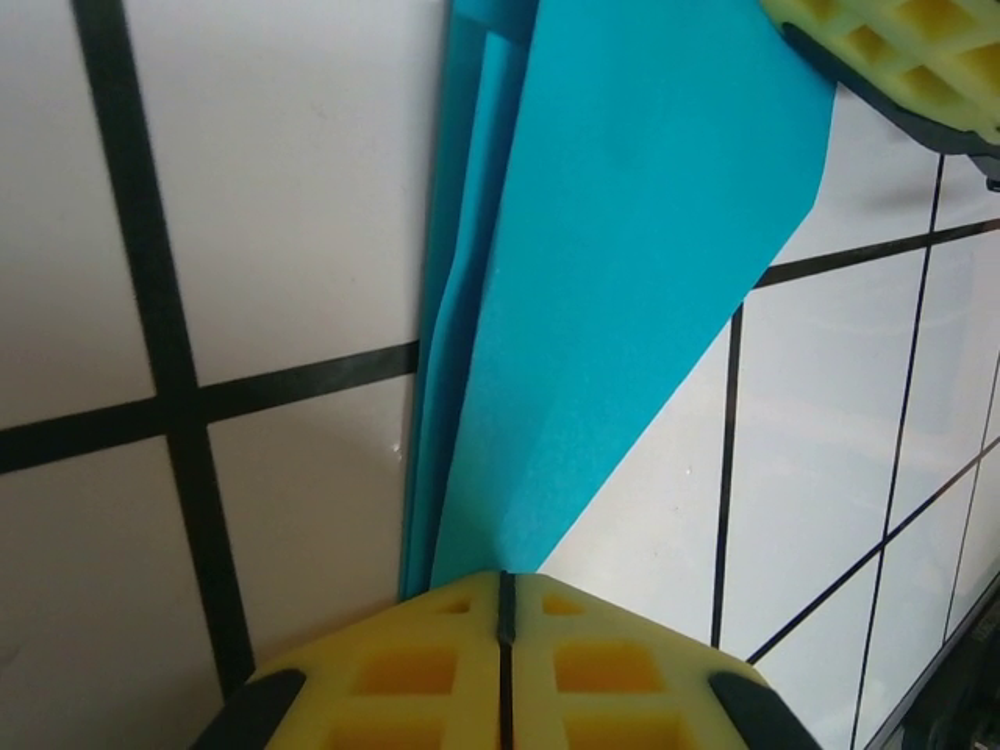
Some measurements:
Before approaching the teal paper at (664, 171), the arm must first move 3 cm right and 6 cm up.
